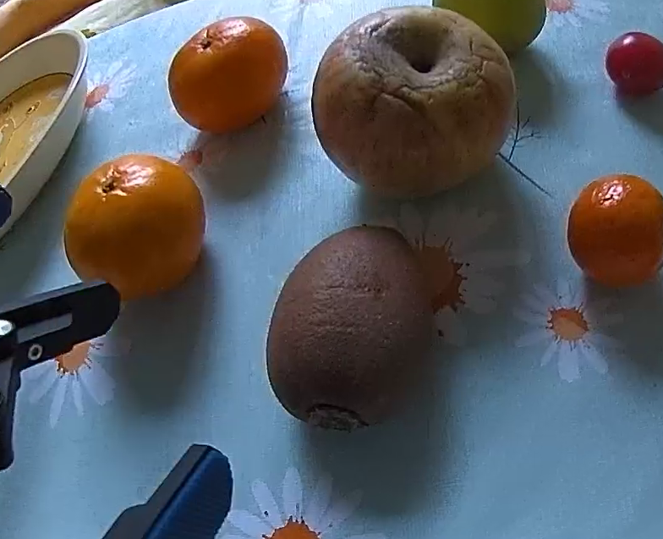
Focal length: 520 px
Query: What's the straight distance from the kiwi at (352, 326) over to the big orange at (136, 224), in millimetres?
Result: About 89 millimetres, straight-line.
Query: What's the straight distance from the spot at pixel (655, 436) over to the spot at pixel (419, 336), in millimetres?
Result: About 82 millimetres, straight-line.
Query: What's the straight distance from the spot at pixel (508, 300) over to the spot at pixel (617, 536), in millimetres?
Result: About 86 millimetres, straight-line.
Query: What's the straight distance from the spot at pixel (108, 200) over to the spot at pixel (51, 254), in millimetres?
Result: About 96 millimetres, straight-line.
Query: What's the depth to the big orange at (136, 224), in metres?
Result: Roughly 0.175 metres from the viewpoint.
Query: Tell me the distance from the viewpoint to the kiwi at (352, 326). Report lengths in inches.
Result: Somewhere near 5.5 inches.
